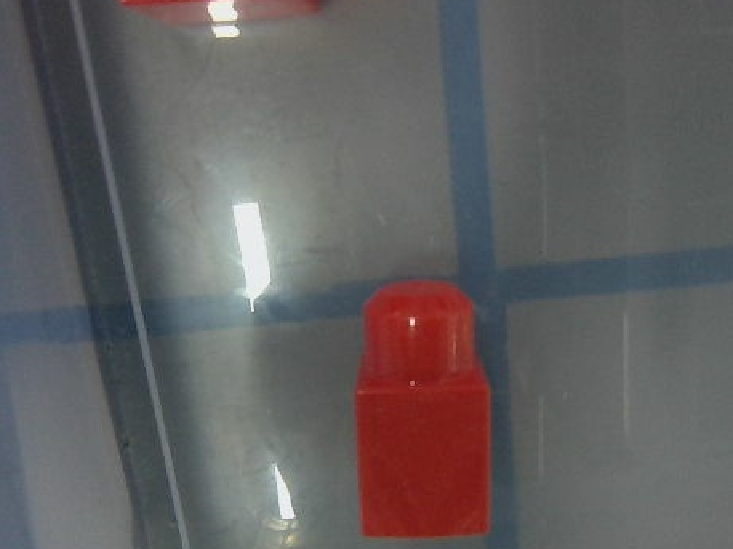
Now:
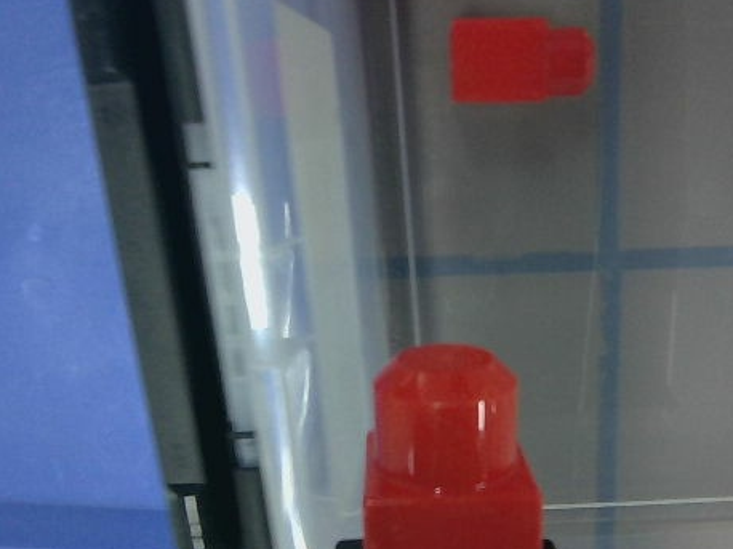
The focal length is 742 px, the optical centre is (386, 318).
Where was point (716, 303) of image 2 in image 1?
[673, 351]
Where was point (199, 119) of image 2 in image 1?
out of view
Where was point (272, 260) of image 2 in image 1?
out of view
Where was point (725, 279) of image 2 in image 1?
[687, 309]
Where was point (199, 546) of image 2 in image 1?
out of view
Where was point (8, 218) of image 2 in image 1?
out of view
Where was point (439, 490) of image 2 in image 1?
moved
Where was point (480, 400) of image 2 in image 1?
moved
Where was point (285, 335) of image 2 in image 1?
out of view
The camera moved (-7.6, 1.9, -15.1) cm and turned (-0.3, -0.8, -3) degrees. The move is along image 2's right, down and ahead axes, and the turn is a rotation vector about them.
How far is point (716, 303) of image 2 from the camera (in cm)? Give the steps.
In image 1: (673, 351)
Lens distortion: small
Without the rotation = (673, 351) rotated by (0.3, 0.8, 3) degrees = (683, 363)
Parallax in y = 363 - 303 = 60 px
Pixels from centre = 363 - 318 = 45 px
Depth = (focal length * move down - pixels from centre * move ahead) / parallax = (742 * 1.9 - 45 * (-15.1)) / 60 = (1409.8 - (-679.5)) / 60 = 2089.3 / 60 = 34.8 cm
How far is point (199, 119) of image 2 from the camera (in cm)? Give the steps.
In image 1: out of view, so can't triangulate
Depth ~ 18.1 cm
